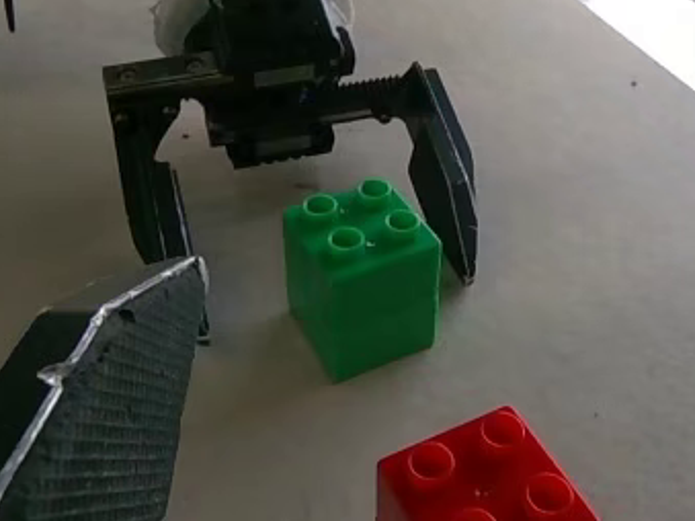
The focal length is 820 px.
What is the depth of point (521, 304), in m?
0.240
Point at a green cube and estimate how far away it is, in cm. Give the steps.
Pixel: (359, 251)
Endpoints: (335, 196), (396, 357)
Apparent span = √((396 − 335)² + (357 − 196)²) = 172 px
Physical span ≈ 4.6 cm
Distance = focal length × physical span / apparent span = 820 × 4.6 / 172 = 21.9 cm
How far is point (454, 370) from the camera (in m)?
0.219
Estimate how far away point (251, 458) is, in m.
0.194
